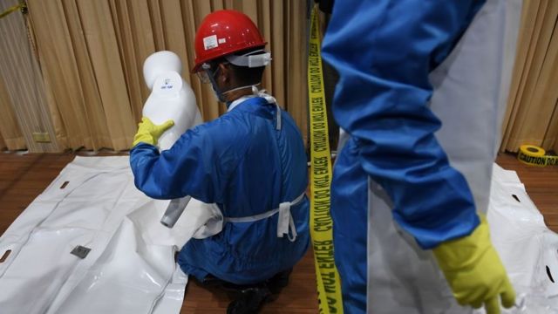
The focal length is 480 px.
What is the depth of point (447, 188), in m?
1.014
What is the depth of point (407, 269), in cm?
120.6
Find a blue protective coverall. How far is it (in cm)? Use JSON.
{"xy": [236, 189], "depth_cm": 180.5}
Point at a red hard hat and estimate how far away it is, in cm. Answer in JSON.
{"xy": [225, 36], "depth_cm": 183.5}
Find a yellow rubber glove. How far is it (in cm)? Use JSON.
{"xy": [150, 131], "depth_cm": 188.1}
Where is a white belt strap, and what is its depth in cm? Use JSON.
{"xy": [281, 219], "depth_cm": 190.3}
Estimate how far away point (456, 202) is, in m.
1.021
